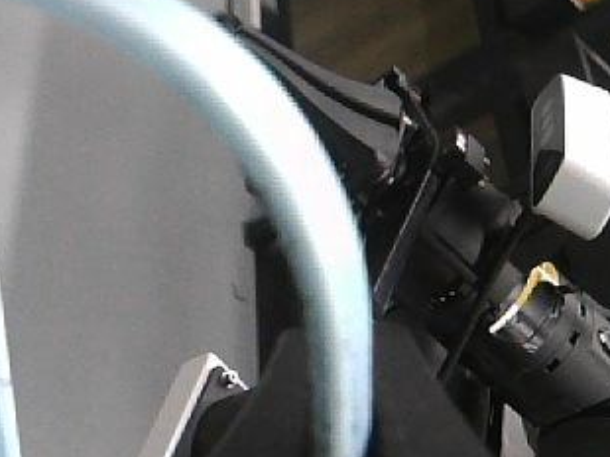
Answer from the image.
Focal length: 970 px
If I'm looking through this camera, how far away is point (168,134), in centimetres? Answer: 188.8
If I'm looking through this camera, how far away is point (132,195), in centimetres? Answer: 174.8
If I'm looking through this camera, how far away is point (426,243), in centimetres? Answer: 38.9
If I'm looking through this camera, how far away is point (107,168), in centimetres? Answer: 172.7
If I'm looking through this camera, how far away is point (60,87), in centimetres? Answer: 171.6
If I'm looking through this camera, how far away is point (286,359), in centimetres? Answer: 10.7
